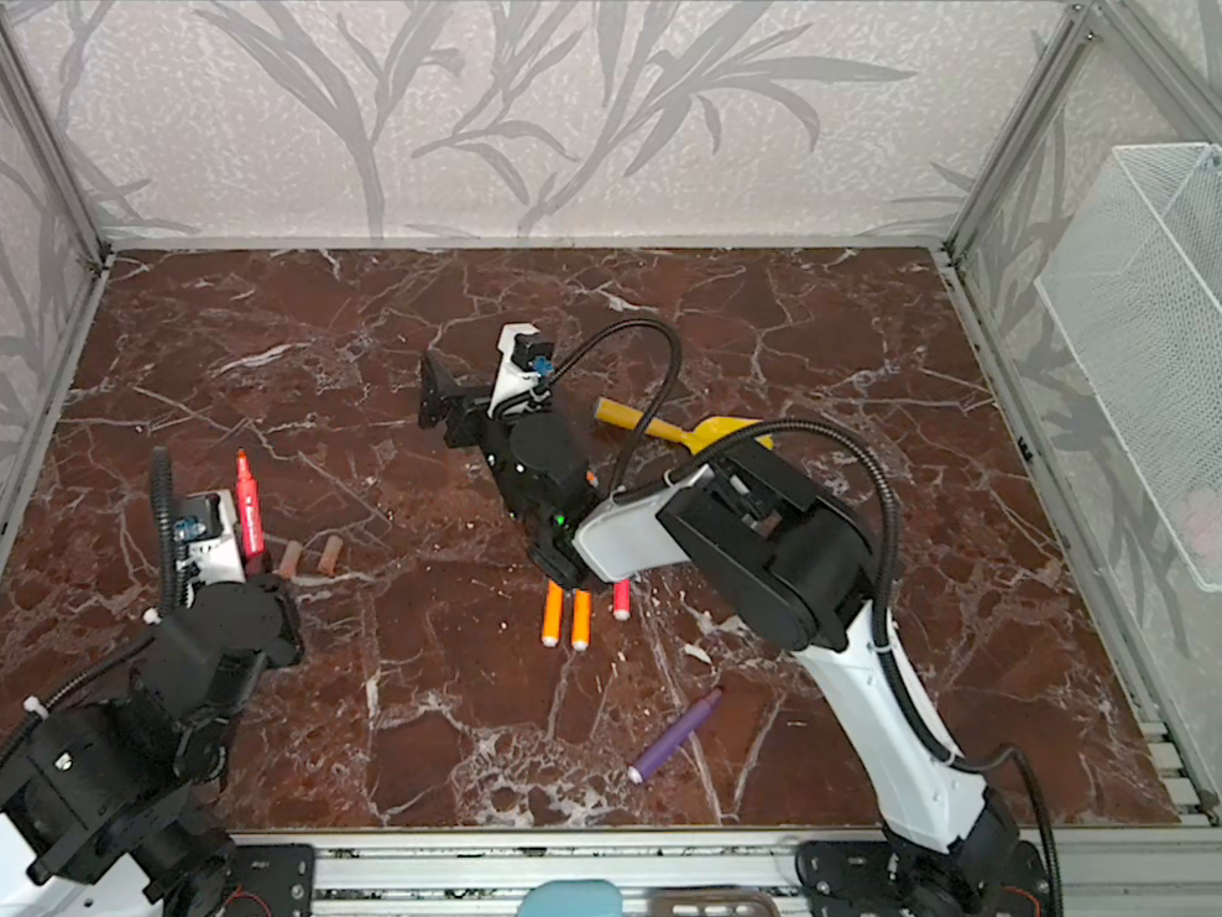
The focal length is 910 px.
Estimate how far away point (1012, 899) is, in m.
0.75
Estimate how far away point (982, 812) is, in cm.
65.3
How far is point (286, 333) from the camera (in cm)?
114.5
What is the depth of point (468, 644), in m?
0.89
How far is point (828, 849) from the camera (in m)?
0.77
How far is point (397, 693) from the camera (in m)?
0.86
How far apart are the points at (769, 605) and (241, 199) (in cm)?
89.1
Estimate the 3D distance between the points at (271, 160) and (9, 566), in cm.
56.2
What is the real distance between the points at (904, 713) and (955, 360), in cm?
62.6
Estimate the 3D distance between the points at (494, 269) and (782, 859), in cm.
73.1
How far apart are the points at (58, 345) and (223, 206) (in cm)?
28.1
